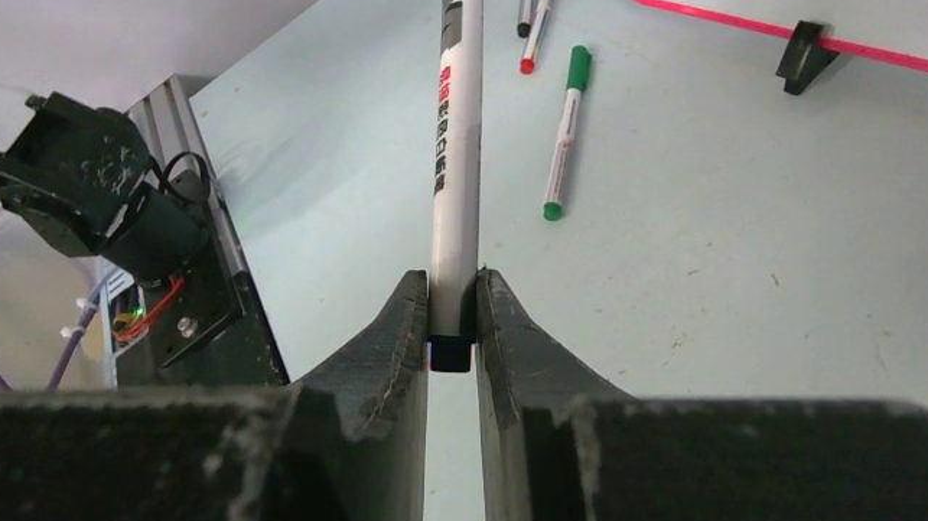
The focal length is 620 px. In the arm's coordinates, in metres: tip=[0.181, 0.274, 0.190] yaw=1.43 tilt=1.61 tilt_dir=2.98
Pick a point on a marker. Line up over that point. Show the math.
Marker: at (580, 57)
Spot straight below the gripper: (454, 281)
Gap right in the picture ≈ 0.025 m
Gap up in the picture ≈ 0.275 m
Picture right, in the arm's axes = (cos(yaw), sin(yaw)) = (cos(1.43), sin(1.43)) = (0.140, 0.990)
Picture up, in the arm's axes = (-sin(yaw), cos(yaw)) = (-0.990, 0.140)
Move = gap right × picture right + gap up × picture up = 0.025 × (0.140, 0.990) + 0.275 × (-0.990, 0.140) = (-0.269, 0.063) m
New position = tip + move = (0.181, 0.274) + (-0.269, 0.063) = (-0.088, 0.337) m
Distance to move = √((-0.269)² + 0.063²) = 0.276 m
Lined up before moving (within 0.02 m)? 0.276 ≥ 0.02, so no
